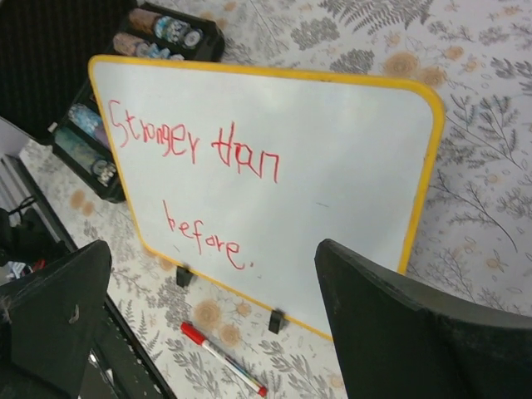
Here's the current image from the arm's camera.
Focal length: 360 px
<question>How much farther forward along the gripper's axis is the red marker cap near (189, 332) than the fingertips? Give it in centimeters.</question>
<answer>9.8</answer>
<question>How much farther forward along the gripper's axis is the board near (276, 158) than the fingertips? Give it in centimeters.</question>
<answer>14.1</answer>
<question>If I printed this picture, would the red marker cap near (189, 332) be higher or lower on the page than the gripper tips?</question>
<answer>lower</answer>
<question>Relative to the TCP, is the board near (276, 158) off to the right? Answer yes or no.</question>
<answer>yes</answer>
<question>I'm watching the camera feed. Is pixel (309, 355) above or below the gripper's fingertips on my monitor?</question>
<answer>below</answer>
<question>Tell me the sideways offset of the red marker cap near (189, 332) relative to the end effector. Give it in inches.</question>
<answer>left: 1.3</answer>
